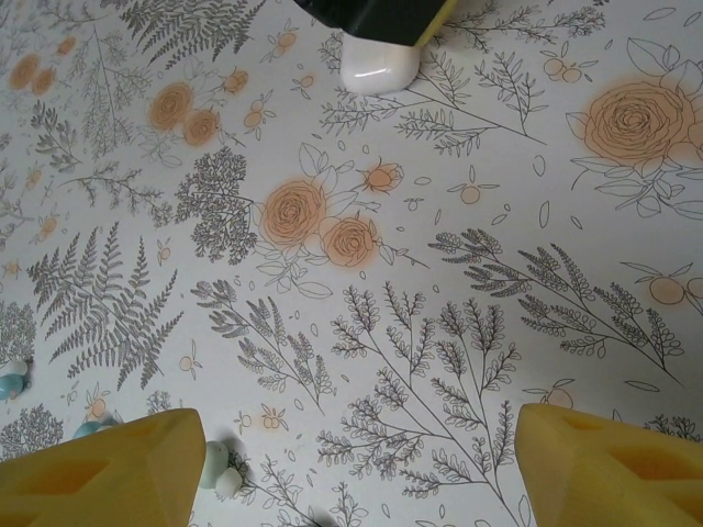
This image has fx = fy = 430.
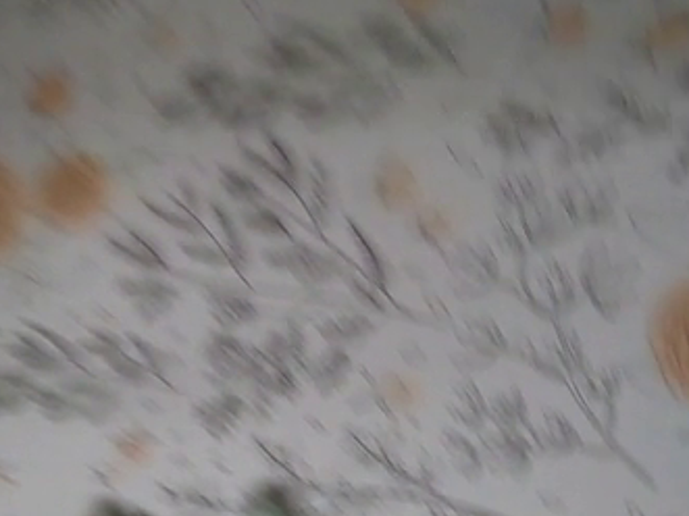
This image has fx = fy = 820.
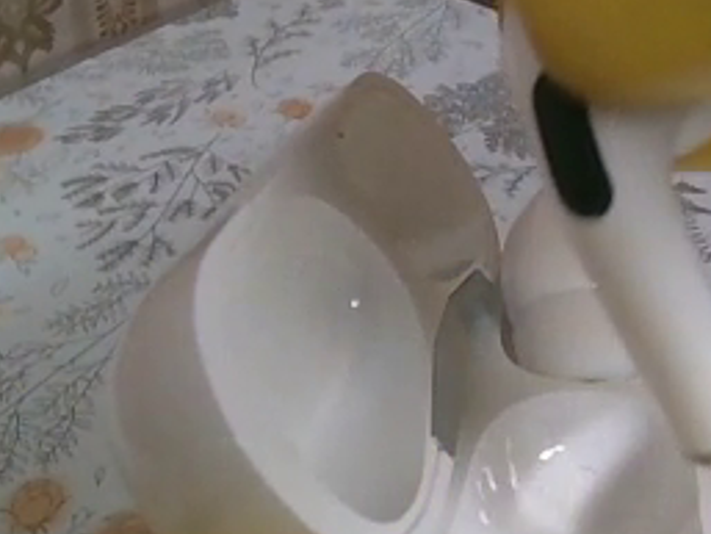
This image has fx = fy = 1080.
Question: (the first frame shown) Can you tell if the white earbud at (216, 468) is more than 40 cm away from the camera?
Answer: nope

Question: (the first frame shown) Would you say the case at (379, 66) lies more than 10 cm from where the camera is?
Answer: yep

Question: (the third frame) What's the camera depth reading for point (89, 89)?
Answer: 61.4 cm or so.

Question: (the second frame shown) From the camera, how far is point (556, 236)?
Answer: The depth is 26.1 cm.

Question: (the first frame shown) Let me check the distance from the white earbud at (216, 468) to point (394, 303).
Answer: Looks like 11.7 cm.

